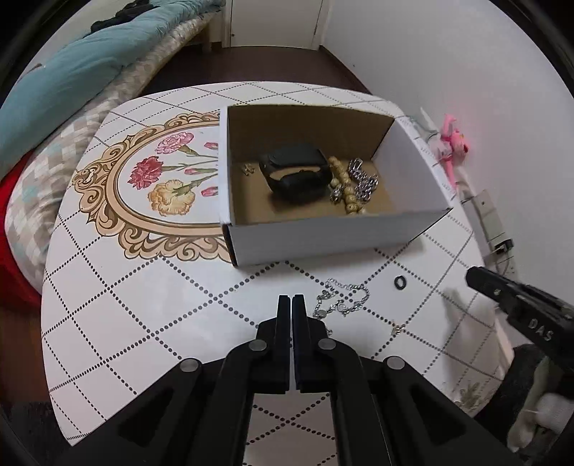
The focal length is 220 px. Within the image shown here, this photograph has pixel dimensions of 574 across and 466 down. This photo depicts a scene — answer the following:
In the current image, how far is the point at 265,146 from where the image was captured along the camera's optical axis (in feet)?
0.68

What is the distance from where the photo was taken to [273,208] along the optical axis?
20.2 centimetres

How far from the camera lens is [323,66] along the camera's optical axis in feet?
4.44

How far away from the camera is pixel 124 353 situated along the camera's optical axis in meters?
0.13

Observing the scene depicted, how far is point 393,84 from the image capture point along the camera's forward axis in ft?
2.84

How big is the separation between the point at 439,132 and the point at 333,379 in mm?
900

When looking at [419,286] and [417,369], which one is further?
[419,286]

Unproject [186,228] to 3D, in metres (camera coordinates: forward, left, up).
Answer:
(0.183, 0.091, 0.014)

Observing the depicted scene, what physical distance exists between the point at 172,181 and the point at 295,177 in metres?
0.13

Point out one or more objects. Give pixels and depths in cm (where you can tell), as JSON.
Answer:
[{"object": "small earring", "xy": [398, 328], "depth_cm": 17.3}, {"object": "teal blanket", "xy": [72, 82]}, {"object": "flower medallion", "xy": [161, 179], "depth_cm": 20.0}, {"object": "table", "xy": [144, 305], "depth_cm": 15.0}, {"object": "black ring", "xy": [400, 281]}, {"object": "open white cardboard box", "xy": [323, 229], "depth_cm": 13.8}]

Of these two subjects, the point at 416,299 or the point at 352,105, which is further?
the point at 352,105

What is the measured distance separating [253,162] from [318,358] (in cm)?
20.1

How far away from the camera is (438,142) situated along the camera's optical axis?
1.987 ft

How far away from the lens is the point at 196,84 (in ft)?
3.34

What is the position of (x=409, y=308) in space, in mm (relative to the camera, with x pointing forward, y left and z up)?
(182, -117, -63)

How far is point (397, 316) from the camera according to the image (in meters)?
0.18

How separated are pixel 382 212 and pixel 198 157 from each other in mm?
210

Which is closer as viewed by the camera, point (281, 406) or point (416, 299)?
point (281, 406)
